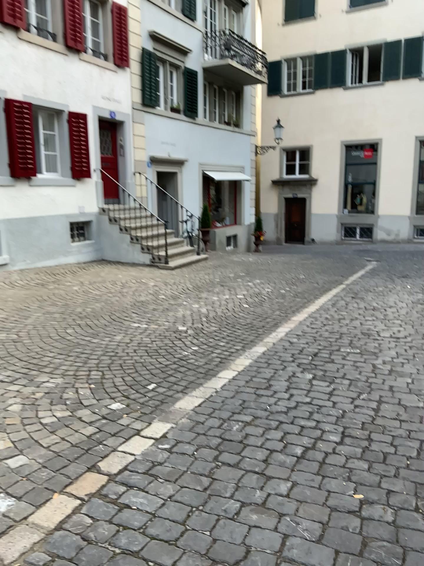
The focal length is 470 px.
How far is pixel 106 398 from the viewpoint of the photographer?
3.22 m

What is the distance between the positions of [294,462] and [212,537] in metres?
0.69

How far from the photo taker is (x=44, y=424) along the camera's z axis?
9.14 feet

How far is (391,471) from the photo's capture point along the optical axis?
2342 millimetres

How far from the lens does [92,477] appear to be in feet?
7.50

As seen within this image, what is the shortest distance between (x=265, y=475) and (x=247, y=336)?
265cm

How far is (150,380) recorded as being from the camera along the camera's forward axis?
3.59 m

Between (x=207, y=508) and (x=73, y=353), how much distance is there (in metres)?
2.45

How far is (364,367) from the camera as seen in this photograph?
3906mm

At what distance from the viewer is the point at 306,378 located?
12.0 feet

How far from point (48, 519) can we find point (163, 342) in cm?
264

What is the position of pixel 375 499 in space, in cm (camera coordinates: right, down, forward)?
(73, 98, 211)

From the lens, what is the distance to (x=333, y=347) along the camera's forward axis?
449cm

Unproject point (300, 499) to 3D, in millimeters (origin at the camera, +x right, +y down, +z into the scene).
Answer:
(392, 977, 2107)

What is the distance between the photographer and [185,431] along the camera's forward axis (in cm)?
278

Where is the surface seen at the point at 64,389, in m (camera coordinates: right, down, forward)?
(-1.06, 0.76, 3.34)

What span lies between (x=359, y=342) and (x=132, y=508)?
3.14 meters
